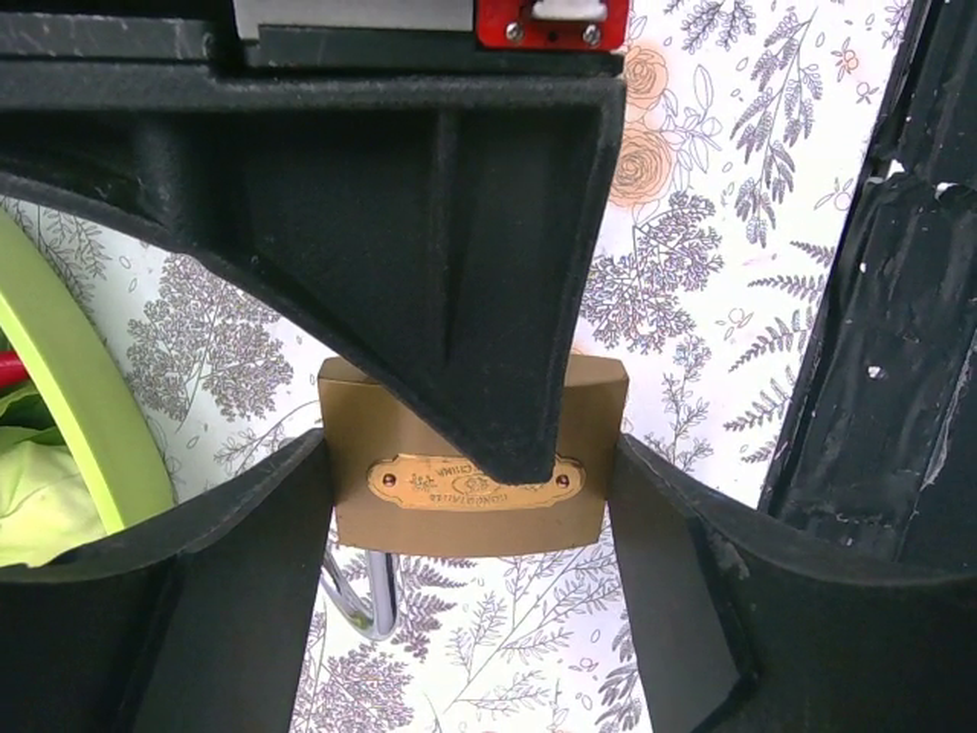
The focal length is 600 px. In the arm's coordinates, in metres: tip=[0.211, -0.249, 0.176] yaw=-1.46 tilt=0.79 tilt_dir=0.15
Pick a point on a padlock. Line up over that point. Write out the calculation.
Padlock: at (412, 497)
Going straight down, the gripper lands at: (471, 444)
Offset right in the picture ~ -0.013 m
Offset up in the picture ~ -0.010 m
Picture right, in the arm's axes = (cos(yaw), sin(yaw)) = (cos(-1.46), sin(-1.46)) = (0.111, -0.994)
Picture up, in the arm's axes = (-sin(yaw), cos(yaw)) = (0.994, 0.111)
Move = offset right * picture right + offset up * picture up = -0.013 * (0.111, -0.994) + (-0.010) * (0.994, 0.111) = (-0.011, 0.012) m
Target = tip + move = (0.211, -0.249) + (-0.011, 0.012) = (0.200, -0.237) m
Length of the move = sqrt((-0.011)**2 + 0.012**2) = 0.016 m
Already lined up (within 0.02 m)? 0.016 < 0.02, so yes
